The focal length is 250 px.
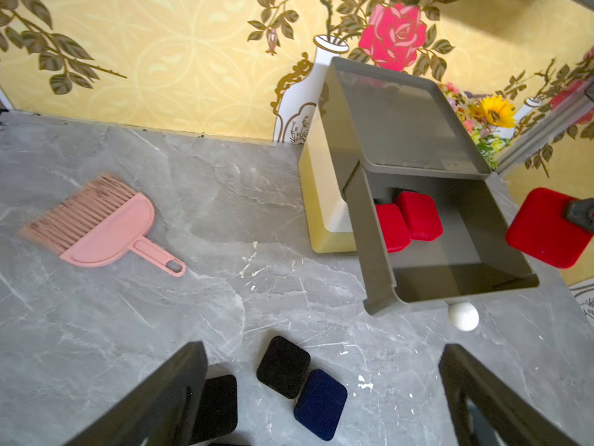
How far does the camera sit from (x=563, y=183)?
0.605 m

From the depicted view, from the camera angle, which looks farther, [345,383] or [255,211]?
[255,211]

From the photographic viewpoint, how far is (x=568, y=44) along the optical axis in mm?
455

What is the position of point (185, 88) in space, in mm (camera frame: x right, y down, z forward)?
(-193, -222, 452)

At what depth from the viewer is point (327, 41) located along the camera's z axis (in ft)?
1.358

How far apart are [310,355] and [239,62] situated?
1.460ft

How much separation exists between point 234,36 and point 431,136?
334 mm

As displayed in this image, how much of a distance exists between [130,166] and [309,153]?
300mm

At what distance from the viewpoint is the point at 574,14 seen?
0.410m

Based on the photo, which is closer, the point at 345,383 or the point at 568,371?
the point at 345,383

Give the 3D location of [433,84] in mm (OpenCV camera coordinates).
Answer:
(234, -221, 400)

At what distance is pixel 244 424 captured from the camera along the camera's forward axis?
0.310 metres

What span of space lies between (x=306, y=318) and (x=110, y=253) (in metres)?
0.285

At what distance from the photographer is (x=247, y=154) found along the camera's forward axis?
1.680 ft

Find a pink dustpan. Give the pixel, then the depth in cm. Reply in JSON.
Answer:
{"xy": [102, 228], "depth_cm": 37.4}

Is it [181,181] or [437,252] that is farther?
[181,181]

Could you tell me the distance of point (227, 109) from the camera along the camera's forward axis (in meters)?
0.494

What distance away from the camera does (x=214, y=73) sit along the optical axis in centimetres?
43.5
